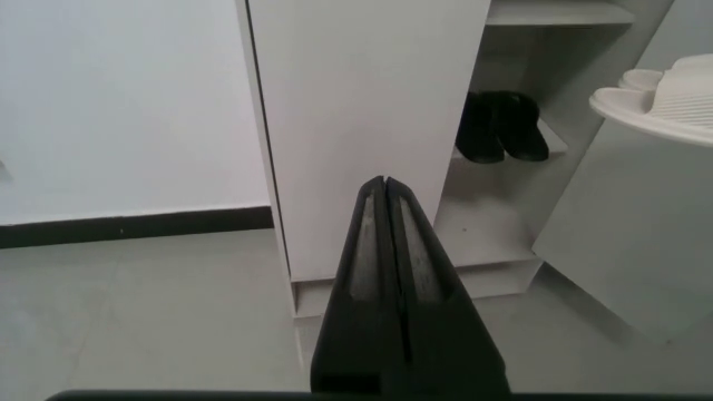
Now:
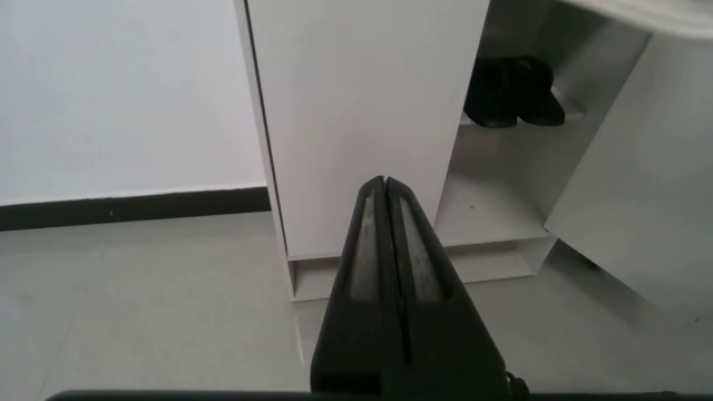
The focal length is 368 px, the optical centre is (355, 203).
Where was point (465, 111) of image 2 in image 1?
[456, 146]
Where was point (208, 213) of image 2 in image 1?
[214, 230]
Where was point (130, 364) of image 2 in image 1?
[142, 378]
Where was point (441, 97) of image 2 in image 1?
[433, 142]
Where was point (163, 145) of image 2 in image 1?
[172, 168]
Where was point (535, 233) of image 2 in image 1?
[523, 256]
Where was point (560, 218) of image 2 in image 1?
[546, 244]
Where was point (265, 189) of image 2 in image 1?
[269, 207]
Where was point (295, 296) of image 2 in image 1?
[297, 313]
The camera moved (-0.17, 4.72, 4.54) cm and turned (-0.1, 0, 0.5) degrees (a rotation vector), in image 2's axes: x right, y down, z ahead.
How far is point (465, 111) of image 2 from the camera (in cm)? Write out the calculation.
In image 1: (456, 146)
Lens distortion: small
Without the rotation = (456, 146) rotated by (0.1, 0, -0.5) degrees = (456, 144)
Disparity in y = 144 − 111 = 33 px
Pixels from centre = 144 − 203 = -59 px
Depth = (focal length × move down − pixels from centre × move ahead) / disparity = (368 × 4.72 − (-59) × 4.54) / 33 = (1736.96 − (-267.86)) / 33 = 2004.82 / 33 = 60.8 cm
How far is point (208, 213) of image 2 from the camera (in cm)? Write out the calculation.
In image 1: (214, 230)
Lens distortion: small
Without the rotation = (214, 230) rotated by (0.1, 0, -0.5) degrees = (214, 231)
Disparity in y = 231 − 213 = 18 px
Pixels from centre = 231 − 203 = 28 px
Depth = (focal length × move down − pixels from centre × move ahead) / disparity = (368 × 4.72 − 28 × 4.54) / 18 = (1736.96 − 127.12) / 18 = 1609.84 / 18 = 89.4 cm
